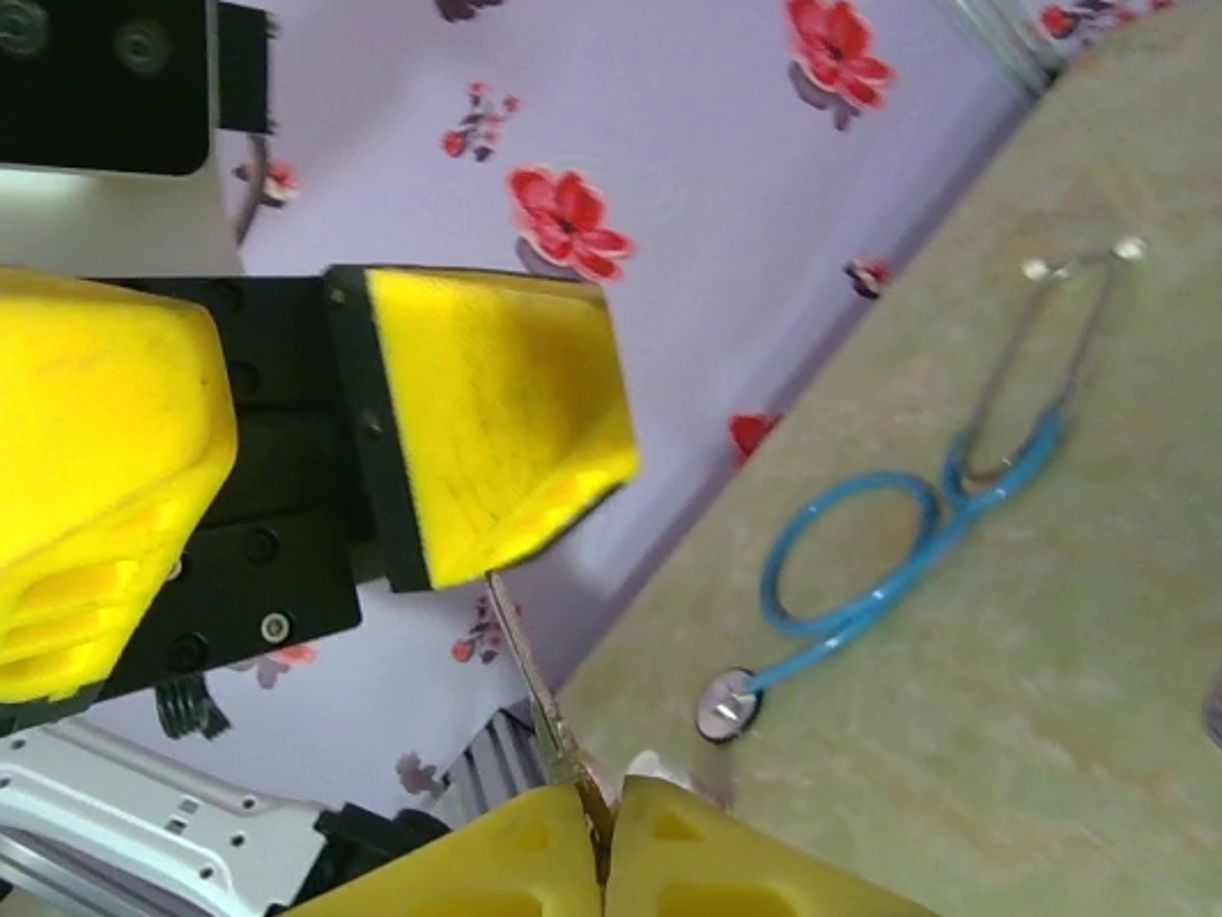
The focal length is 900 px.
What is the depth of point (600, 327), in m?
0.118
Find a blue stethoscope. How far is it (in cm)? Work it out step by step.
Position in the image: (968, 492)
Endpoints: (699, 729), (1145, 246)
Apparent size = sqrt((1145 - 699)**2 + (729 - 246)**2) = 657 px
Actual size ~ 36.5 cm
Distance from the camera = focal length * actual size / apparent size = 900 * 36.5 / 657 = 50.0 cm
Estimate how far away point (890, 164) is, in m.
0.783
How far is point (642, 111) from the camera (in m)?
0.729
